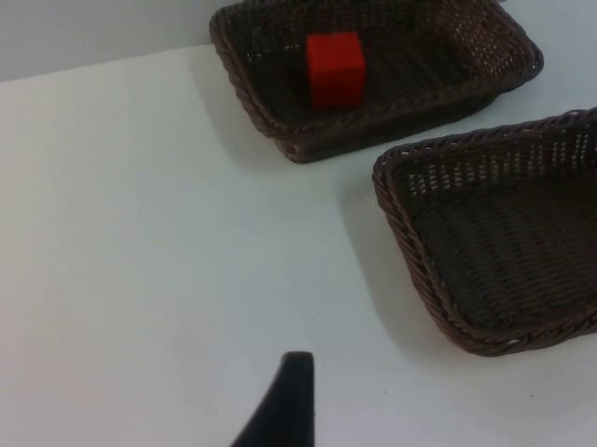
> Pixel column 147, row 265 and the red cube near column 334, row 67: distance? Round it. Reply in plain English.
They're about 25 cm apart.
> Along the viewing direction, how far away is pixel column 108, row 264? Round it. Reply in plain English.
I'd estimate 48 cm.
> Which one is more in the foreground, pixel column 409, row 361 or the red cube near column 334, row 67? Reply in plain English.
pixel column 409, row 361
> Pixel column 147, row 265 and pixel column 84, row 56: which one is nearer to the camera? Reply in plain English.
Pixel column 147, row 265 is in front.
